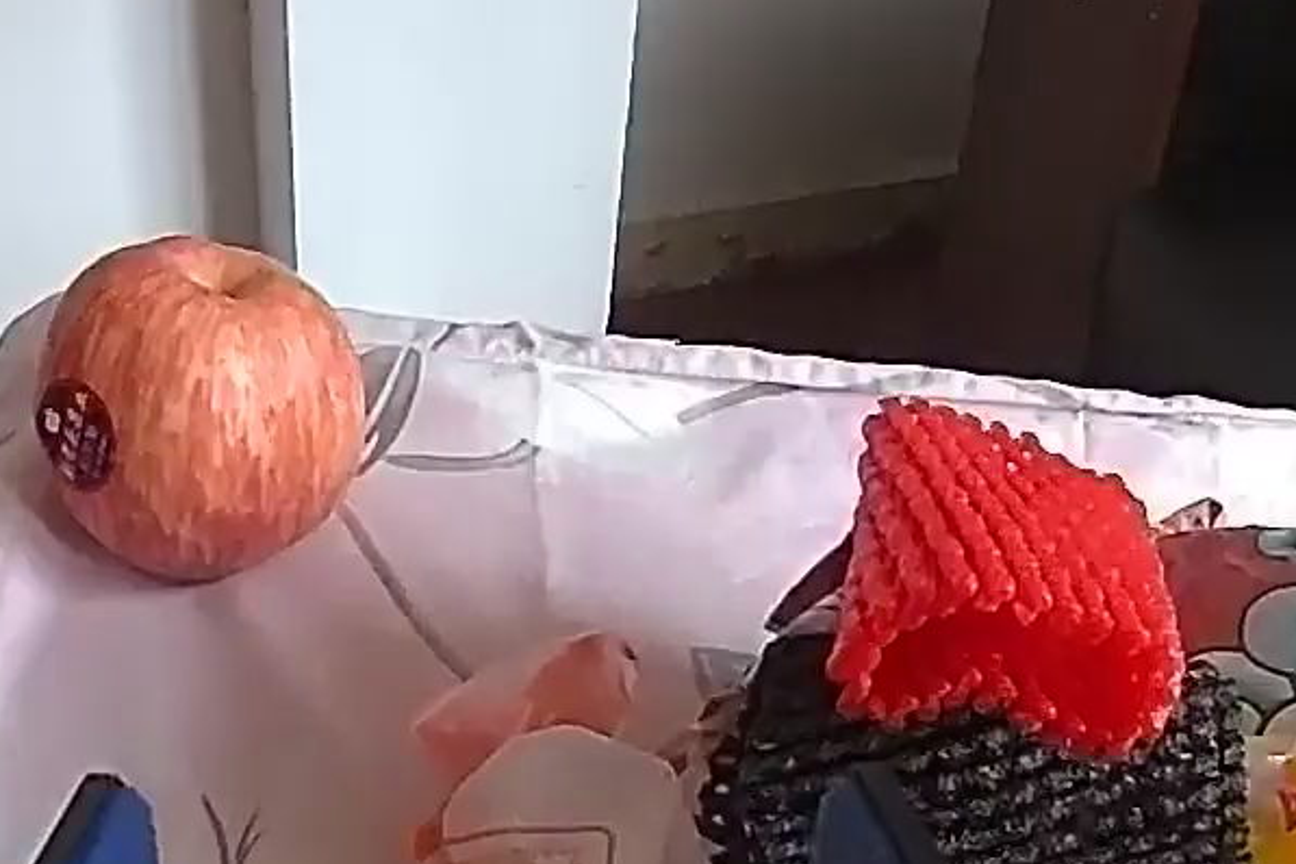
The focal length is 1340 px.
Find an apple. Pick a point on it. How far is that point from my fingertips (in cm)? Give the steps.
Where the fingertips would meet: pixel (491, 804), depth ~ 13.1 cm
Apple: pixel (196, 420), depth ~ 29.6 cm
Forward = object depth - fingertip depth = 29.6 - 13.1 = 16.5 cm
Right of the fingertips ~ -6.7 cm
Down from the fingertips ~ -4.3 cm
Straight-line distance = sqrt(forward**2 + right**2 + down**2) = sqrt(16.5**2 + (-6.7)**2 + (-4.3)**2) = 18.3 cm
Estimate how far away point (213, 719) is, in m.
0.295
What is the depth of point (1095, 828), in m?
0.208
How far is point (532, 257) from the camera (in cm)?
107.3
